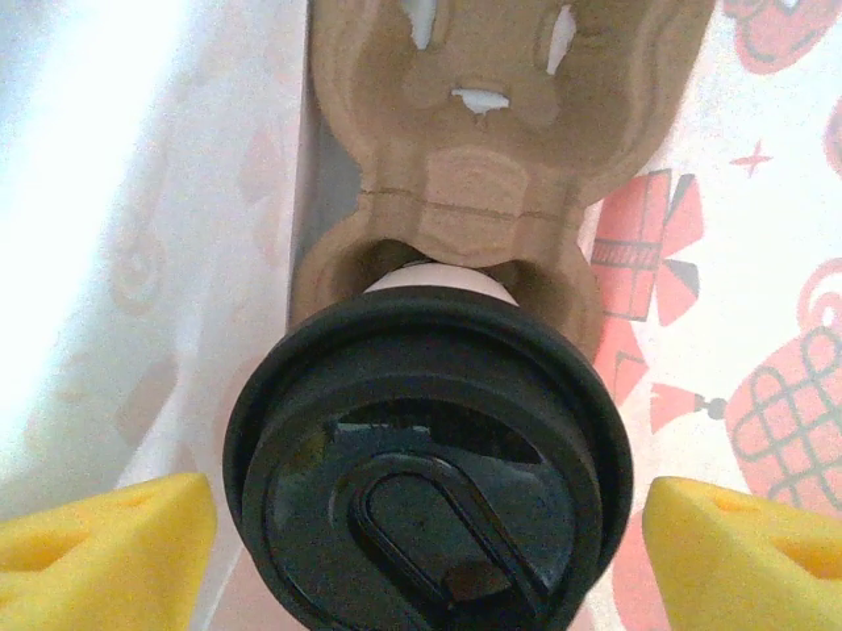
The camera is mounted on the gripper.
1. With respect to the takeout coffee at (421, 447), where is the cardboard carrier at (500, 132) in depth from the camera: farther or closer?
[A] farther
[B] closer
A
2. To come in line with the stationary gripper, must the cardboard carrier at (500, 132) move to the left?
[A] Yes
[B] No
A
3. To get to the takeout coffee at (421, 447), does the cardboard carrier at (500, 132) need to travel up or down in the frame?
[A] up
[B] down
B
